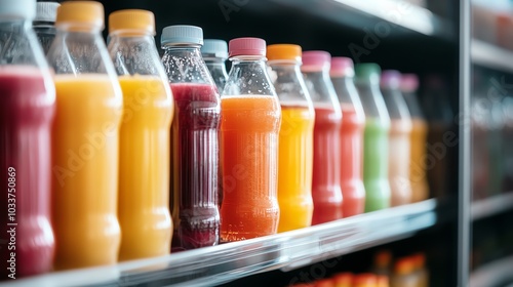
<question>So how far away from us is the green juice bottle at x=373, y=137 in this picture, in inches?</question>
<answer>about 46.0 inches</answer>
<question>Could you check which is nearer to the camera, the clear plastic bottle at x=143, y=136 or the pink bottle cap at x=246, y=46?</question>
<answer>the clear plastic bottle</answer>
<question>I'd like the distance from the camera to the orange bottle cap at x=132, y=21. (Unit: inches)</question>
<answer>about 30.7 inches</answer>
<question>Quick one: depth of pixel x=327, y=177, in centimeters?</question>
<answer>about 103.8 centimeters</answer>
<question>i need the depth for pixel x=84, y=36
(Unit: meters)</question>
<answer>about 0.753 meters</answer>
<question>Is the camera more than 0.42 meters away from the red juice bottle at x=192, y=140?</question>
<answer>yes</answer>
